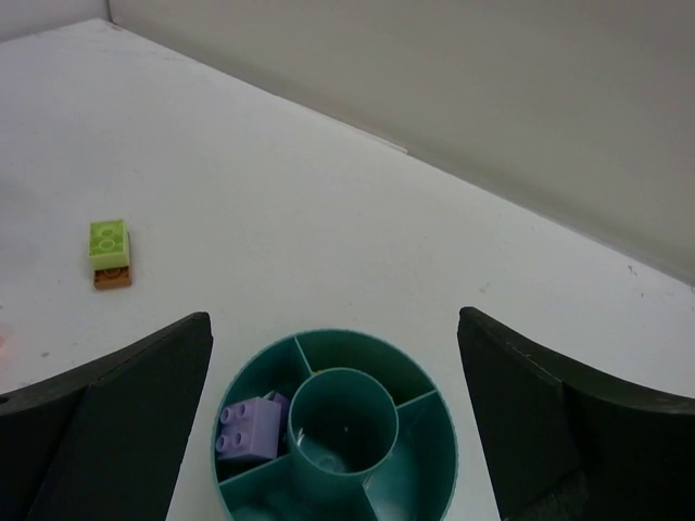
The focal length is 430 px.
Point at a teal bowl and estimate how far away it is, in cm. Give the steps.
Pixel: (367, 444)
Edges: (215, 425), (452, 425)
Apparent size = 452 − 215 = 237 px
Real size ≈ 14.7 cm
Depth = focal length × real size ÷ apparent size = 430 × 14.7 ÷ 237 = 26.7 cm
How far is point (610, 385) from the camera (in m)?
0.079
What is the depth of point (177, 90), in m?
0.661
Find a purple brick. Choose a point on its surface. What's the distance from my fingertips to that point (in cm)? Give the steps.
Where the fingertips would meet: at (334, 319), depth ≈ 14.9 cm
Purple brick: at (250, 434), depth ≈ 24.0 cm
Ahead = object depth − fingertip depth = 24.0 − 14.9 = 9.1 cm
Right of the fingertips ≈ -5.1 cm
Down from the fingertips ≈ 7.7 cm
Straight-line distance = √(ahead² + right² + down²) = √(9.1² + (-5.1)² + 7.7²) = 13.0 cm
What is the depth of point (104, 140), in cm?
55.4
